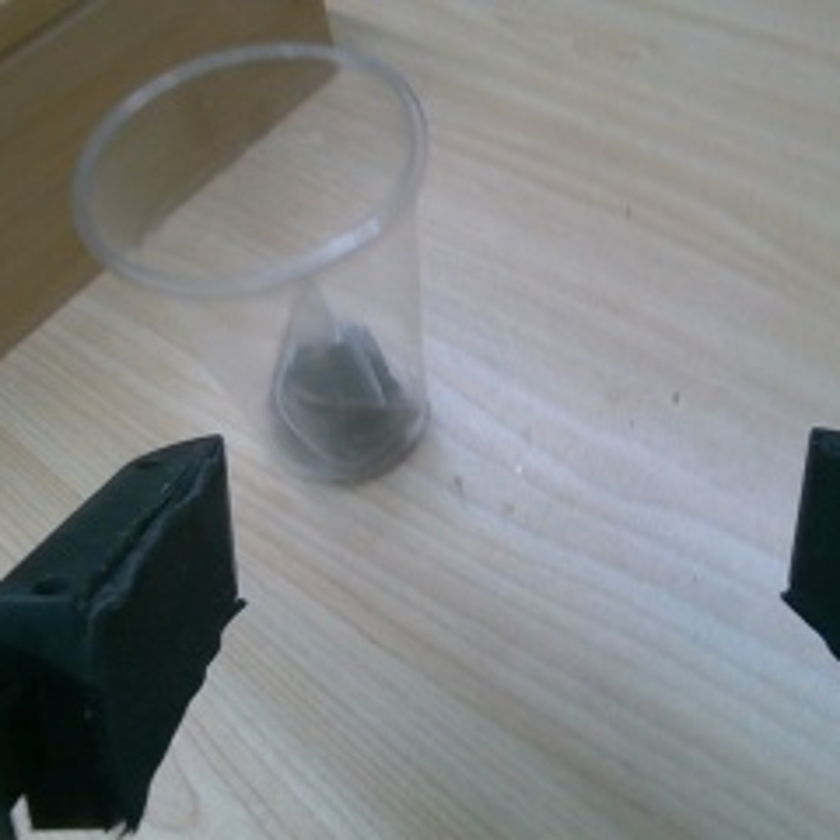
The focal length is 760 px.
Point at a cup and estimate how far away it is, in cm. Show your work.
Location: (253, 166)
Opposite edges: (250, 47), (250, 414)
Span in pixels = 414 − 47 = 367 px
Actual span ≈ 8.2 cm
Depth = focal length × actual span / span in pixels = 760 × 8.2 / 367 = 17.0 cm
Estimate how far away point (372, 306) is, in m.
0.155
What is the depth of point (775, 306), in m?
0.235
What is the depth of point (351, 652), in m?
0.189
